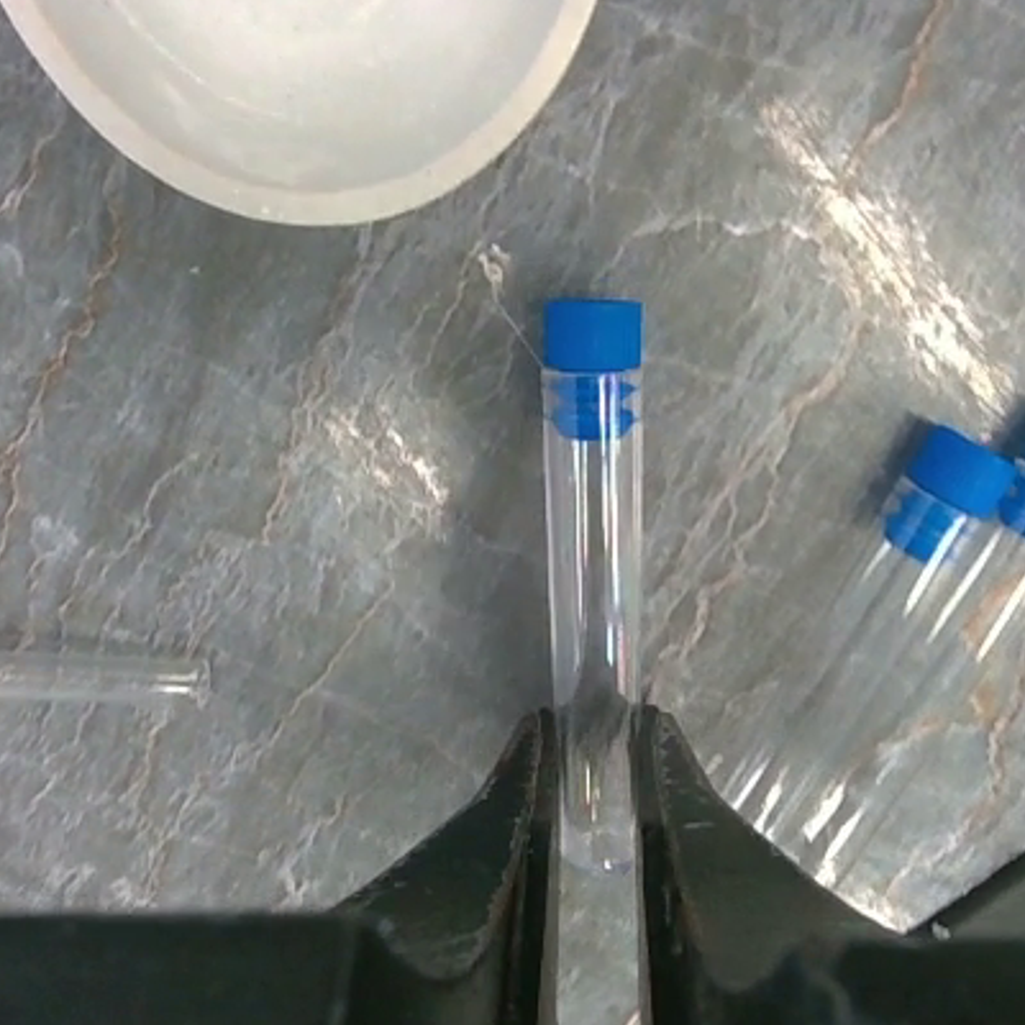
Prompt: Across the image, toward the blue-capped tube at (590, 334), which way does the white round dish at (283, 108) need to go? Left or right?
Response: right

Prompt: Looking from the blue-capped tube in the image, is the white round dish at (283, 108) up or down?
Response: up

Prompt: Is the blue-capped tube skinnier than 30 millimeters? Write 1 for yes and 0 for no.
Response: 1

